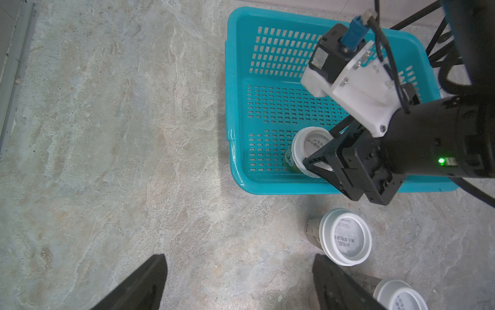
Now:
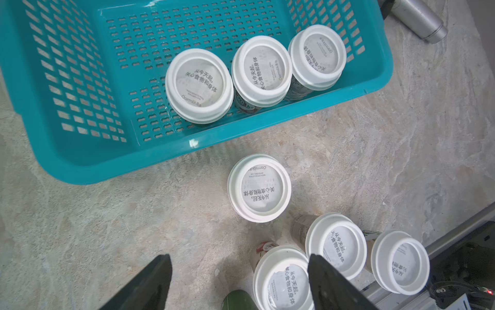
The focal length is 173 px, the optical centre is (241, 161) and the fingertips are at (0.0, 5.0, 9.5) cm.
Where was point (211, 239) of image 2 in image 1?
[281, 266]
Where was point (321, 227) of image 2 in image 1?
[390, 287]
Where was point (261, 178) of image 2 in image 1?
[345, 229]
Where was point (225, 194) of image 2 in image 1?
[299, 232]
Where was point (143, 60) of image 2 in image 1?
[263, 115]
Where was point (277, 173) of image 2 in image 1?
[360, 229]
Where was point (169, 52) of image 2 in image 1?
[281, 114]
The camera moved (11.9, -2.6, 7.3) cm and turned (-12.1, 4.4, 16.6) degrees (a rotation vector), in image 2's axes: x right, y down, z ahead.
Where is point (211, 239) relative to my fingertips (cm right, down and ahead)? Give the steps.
Same point in image 1: (281, 266)
Lens distortion: small
Without the rotation = (281, 266) rotated by (12.1, -4.4, -16.6) degrees = (285, 208)
Parallax in x = 285 - 211 = 74 px
Pixels from centre = 285 - 241 = 44 px
Depth = (focal length × move right - pixels from centre × move ahead) / parallax = (173 × 11.9 - 44 × 7.3) / 74 = (2058.7 - 321.2) / 74 = 1737.5 / 74 = 23.5 cm
Right of the camera ≈ -4.1 cm
Down from the camera ≈ 9.8 cm
Offset = (right, down, depth) - fingertips = (-4.1, 9.8, 23.5) - (0.0, 5.0, 9.5) = (-4.1, 4.8, 14.0) cm
Between the fingers? no
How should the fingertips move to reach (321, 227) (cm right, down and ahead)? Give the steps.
Same point in image 1: (390, 287)
Lens distortion: small
Without the rotation = (390, 287) rotated by (12.1, -4.4, -16.6) degrees = (377, 196)
Parallax in x = 377 - 321 = 56 px
Pixels from centre = 377 - 241 = 136 px
Depth = (focal length × move right - pixels from centre × move ahead) / parallax = (173 × 11.9 - 136 × 7.3) / 56 = (2058.7 - 992.8) / 56 = 1065.9 / 56 = 19.0 cm
Right of the camera ≈ 8.9 cm
Down from the camera ≈ 6.8 cm
Offset = (right, down, depth) - fingertips = (8.9, 6.8, 19.0) - (0.0, 5.0, 9.5) = (8.9, 1.8, 9.5) cm
Between the fingers? no
